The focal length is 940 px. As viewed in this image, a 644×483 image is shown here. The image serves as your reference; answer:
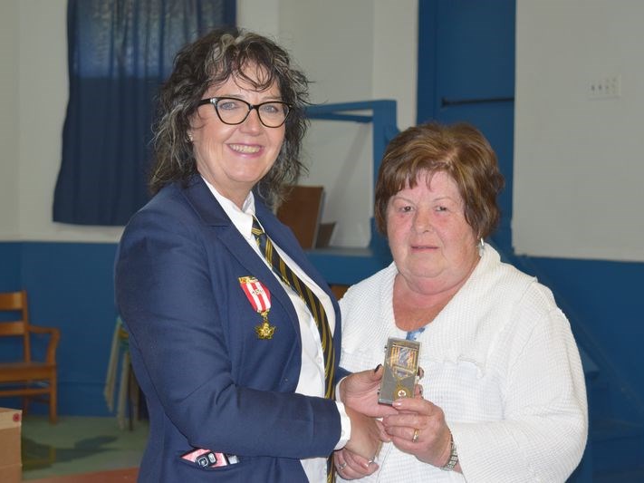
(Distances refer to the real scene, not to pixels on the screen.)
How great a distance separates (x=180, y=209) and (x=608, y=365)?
4.09 m

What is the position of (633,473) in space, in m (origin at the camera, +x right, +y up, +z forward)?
(1.65, -1.22, 4.98)

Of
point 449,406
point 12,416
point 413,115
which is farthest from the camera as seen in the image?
point 413,115

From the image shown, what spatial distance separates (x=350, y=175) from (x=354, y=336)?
186 inches

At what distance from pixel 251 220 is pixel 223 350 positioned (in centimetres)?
38

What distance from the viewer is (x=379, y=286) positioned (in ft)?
7.50

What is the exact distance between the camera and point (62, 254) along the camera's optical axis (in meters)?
7.66

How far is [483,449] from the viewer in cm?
185

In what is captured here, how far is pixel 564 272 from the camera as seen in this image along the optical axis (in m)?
5.55

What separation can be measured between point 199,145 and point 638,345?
392 centimetres

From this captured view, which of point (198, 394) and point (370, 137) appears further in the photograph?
point (370, 137)

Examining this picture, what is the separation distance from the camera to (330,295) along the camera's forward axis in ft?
6.92

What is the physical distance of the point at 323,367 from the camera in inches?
77.0

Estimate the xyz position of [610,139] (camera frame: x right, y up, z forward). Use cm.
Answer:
(162, 58, 531)

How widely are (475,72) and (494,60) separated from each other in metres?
0.19

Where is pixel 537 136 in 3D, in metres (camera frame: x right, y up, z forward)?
(1.31, 0.64, 5.73)

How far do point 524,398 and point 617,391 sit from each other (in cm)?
362

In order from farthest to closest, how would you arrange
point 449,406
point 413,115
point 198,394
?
point 413,115
point 449,406
point 198,394

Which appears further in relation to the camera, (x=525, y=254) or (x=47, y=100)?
(x=47, y=100)

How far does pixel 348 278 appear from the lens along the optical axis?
18.4ft

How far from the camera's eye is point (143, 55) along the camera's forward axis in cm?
739

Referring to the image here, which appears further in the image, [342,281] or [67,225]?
[67,225]

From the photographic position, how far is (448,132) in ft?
6.68
